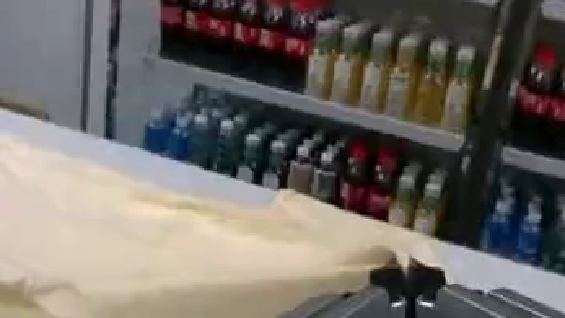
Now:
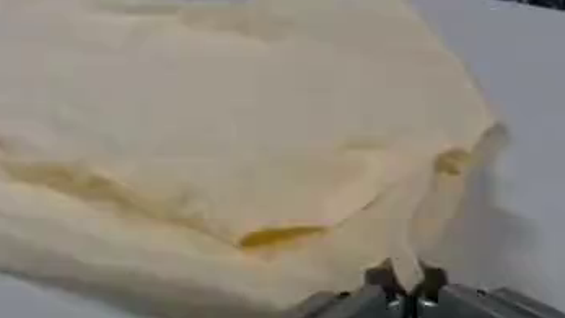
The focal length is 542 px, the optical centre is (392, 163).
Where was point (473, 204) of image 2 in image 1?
out of view
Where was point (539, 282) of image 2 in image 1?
out of view
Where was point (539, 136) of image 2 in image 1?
out of view
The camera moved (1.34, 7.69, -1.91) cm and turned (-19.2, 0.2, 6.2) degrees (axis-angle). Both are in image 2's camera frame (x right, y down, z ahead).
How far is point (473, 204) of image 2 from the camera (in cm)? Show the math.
In image 1: out of view, so can't triangulate
Estimated depth ≈ 32.9 cm
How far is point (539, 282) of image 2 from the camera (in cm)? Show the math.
In image 1: out of view, so can't triangulate
Estimated depth ≈ 28.5 cm
